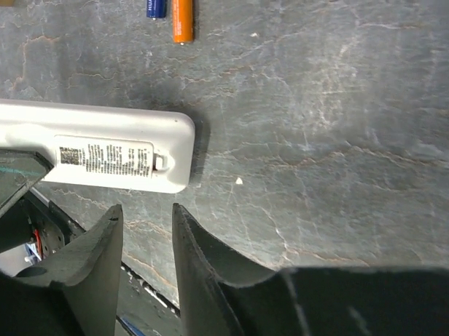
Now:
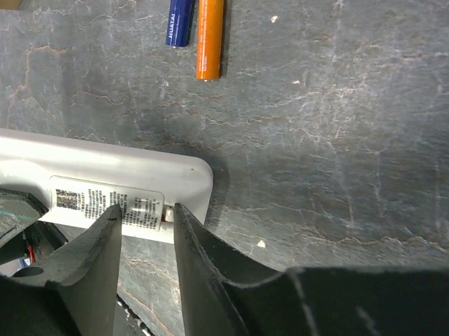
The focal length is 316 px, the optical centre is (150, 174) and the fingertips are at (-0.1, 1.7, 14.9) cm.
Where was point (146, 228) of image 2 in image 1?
[140, 177]
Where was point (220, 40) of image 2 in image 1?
[191, 7]
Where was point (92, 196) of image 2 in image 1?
[91, 150]
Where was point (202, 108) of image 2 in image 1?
[182, 70]
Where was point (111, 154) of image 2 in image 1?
[106, 113]
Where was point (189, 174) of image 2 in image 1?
[174, 126]
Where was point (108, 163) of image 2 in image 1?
[104, 120]
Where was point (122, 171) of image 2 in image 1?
[116, 126]
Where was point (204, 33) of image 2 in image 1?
[177, 2]
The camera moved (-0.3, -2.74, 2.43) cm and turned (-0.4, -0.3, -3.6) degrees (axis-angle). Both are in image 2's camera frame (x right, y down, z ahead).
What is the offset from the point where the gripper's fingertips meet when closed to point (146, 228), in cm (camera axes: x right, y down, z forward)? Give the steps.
Match in image 1: (140, 177)
Lens distortion: small
With the camera's turn undone = (140, 177) rotated by (0.4, 0.3, 3.6) degrees = (142, 174)
Parallax in y = 174 - 228 = -54 px
Pixels from centre = 174 - 174 = 0 px
Depth = (focal length × move down - pixels from centre × move ahead) / parallax = (316 × (-2.74) - 0 × 2.43) / (-54) = (-865.84 - 0) / (-54) = -865.84 / (-54) = 16.0 cm
Right of the camera = (x - centre x) × depth / focal length = (146 - 150) × 16.0 / 316 = -0.2 cm
Down from the camera = (y - centre y) × depth / focal length = (228 - 174) × 16.0 / 316 = 2.7 cm
Offset = (right, down, depth) - fingertips = (-0.2, 2.7, 16.0) - (-0.1, 1.7, 14.9) = (-0.1, 1.0, 1.1) cm
Is that point where the fingertips would close? maybe
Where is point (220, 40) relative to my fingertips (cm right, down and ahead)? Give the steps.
Match in image 1: (191, 7)
Lens distortion: small
With the camera's turn undone = (191, 7) rotated by (0.4, 0.3, 3.6) degrees = (203, 7)
Parallax in y = 7 - 40 = -33 px
Pixels from centre = 7 - 174 = -167 px
Depth = (focal length × move down - pixels from centre × move ahead) / parallax = (316 × (-2.74) - (-167) × 2.43) / (-33) = (-865.84 - (-405.81)) / (-33) = -460.03 / (-33) = 13.9 cm
Right of the camera = (x - centre x) × depth / focal length = (220 - 150) × 13.9 / 316 = 3.1 cm
Down from the camera = (y - centre y) × depth / focal length = (40 - 174) × 13.9 / 316 = -5.9 cm
Offset = (right, down, depth) - fingertips = (3.1, -5.9, 13.9) - (-0.1, 1.7, 14.9) = (3.2, -7.6, -1.0) cm
Is that point where the fingertips would close? no
